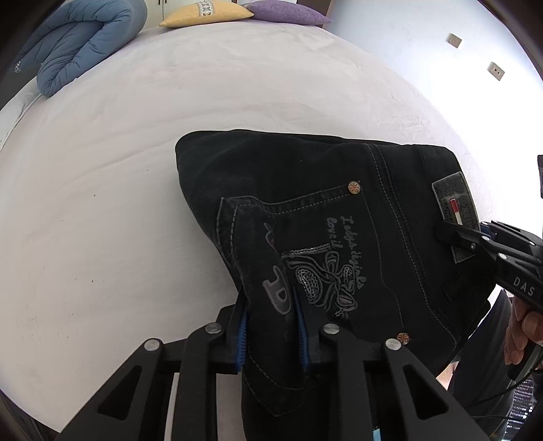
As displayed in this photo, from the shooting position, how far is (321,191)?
0.171 metres

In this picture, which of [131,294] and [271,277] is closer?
[271,277]

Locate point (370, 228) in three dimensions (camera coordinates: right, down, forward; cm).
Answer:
(8.3, -0.4, 16.4)

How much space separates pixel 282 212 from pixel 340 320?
9.2 cm

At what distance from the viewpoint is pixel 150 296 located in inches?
5.82

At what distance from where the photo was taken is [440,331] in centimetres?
12.2

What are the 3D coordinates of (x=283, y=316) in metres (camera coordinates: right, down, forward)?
(0.006, 0.042, 0.099)

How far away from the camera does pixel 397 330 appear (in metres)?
0.132

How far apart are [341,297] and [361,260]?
0.113 ft

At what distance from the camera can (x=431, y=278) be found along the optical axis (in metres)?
0.149

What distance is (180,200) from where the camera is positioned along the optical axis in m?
0.186

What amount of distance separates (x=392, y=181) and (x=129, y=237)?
25.6 centimetres

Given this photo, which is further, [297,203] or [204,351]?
[297,203]

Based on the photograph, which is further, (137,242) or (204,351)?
(137,242)

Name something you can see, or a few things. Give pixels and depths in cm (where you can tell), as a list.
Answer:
- yellow pillow (207, 13)
- white bed sheet (101, 203): 17.4 cm
- purple pillow (285, 12)
- folded blue duvet (74, 44)

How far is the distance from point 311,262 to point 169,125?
24.1 cm

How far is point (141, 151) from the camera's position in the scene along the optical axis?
0.206 m

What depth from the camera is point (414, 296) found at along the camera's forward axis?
0.472ft
